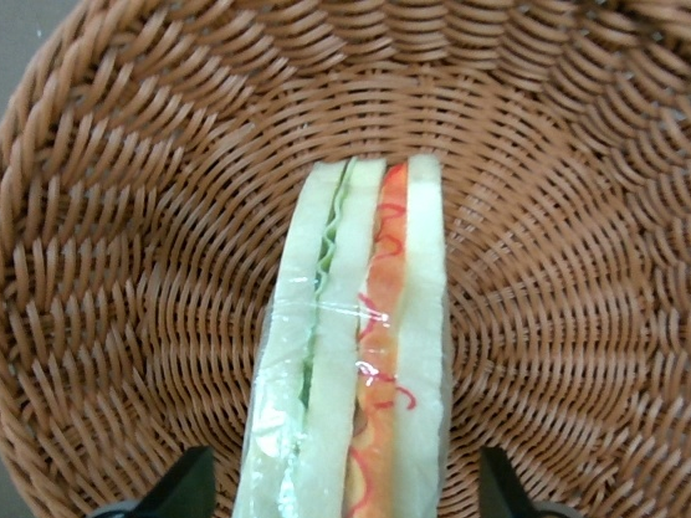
(1) Using the camera on my hand, how far up or down is the sandwich at (352, 398) from where I point? Give it in millimetres. Roughly is fine. Use a full sentence.
Solution: To line the gripper up with the sandwich at (352, 398) in its own frame, it must move 34 mm up.
(2) Relative to the gripper's current aim, how far over and up or down is the basket at (631, 249)? Give it in millimetres. Roughly is fine. Use a full sentence.
Solution: Depth aside, aligning with the basket at (631, 249) needs a move of 112 mm to the right and 69 mm up.
(3) What distance along the pointing axis separates the jaws from the basket at (631, 249)? Give it in millimetres. Roughly is fine. Use a full sentence.
Solution: In the pointing direction, the distance still to close between the jaws and the basket at (631, 249) is 42 mm.
